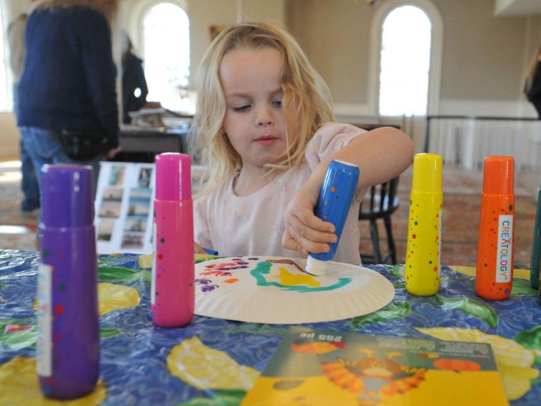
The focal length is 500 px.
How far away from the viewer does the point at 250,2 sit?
625 centimetres

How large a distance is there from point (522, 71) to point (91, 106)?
724 centimetres

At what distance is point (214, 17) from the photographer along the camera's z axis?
21.9 ft

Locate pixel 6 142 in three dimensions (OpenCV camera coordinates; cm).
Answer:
(-402, -93, 754)

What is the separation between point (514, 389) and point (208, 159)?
925mm

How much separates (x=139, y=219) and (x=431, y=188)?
1456mm

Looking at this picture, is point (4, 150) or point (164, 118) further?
point (4, 150)

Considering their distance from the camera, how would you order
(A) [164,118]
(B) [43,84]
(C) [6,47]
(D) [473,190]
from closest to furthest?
(B) [43,84] < (A) [164,118] < (D) [473,190] < (C) [6,47]

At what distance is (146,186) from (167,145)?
0.65m

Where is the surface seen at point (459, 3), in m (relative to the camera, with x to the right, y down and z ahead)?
(2.75, -2.89, 7.23)

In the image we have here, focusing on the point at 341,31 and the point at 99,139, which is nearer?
the point at 99,139

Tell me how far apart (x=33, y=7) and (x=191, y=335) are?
1.56 m

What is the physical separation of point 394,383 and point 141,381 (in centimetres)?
18

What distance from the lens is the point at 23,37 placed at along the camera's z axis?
1873mm

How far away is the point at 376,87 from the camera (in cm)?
755

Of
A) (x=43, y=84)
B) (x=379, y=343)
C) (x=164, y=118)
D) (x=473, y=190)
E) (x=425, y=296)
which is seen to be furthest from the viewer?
(x=473, y=190)

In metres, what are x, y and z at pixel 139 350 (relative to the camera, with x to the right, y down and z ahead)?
(-0.11, 0.12, 0.42)

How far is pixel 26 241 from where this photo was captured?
251 centimetres

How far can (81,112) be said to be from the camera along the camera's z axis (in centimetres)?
169

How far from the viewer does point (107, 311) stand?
509 millimetres

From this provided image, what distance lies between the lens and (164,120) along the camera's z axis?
3120 mm

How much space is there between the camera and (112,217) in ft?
6.05
